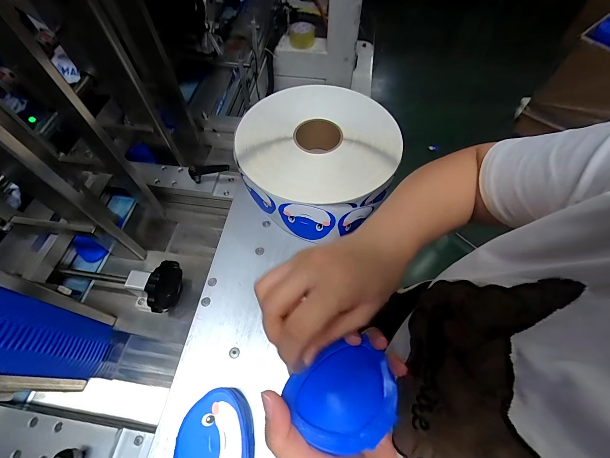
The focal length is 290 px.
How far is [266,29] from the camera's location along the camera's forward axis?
95.5 cm

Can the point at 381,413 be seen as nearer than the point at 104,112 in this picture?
Yes

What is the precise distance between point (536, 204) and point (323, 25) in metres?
1.02

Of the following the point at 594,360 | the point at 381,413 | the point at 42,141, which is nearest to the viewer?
the point at 594,360

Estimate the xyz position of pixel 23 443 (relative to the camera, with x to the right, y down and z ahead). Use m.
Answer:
(-0.323, 0.246, 0.330)

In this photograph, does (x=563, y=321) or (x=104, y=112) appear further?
(x=104, y=112)

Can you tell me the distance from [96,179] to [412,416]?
547mm

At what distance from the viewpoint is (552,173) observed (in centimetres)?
24.2

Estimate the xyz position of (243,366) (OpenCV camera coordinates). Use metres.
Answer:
(-0.080, 0.181, 0.378)

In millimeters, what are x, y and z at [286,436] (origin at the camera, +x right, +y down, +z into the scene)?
(-11, 127, 176)

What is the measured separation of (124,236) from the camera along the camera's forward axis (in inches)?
17.21

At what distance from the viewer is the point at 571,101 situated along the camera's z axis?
0.75 metres

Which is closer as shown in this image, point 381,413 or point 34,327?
point 381,413

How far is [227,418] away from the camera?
0.30 metres

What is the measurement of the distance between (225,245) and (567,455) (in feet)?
1.38

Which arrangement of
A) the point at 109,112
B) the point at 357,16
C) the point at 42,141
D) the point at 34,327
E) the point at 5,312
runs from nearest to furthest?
the point at 5,312
the point at 34,327
the point at 42,141
the point at 109,112
the point at 357,16

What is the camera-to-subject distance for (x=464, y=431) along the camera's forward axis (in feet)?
0.60

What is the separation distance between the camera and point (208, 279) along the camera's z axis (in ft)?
1.41

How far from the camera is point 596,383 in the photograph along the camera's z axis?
155mm

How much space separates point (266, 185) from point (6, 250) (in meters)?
0.40

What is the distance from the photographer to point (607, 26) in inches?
29.91

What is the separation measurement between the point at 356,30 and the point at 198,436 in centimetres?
107.7

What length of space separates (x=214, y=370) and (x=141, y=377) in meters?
0.12
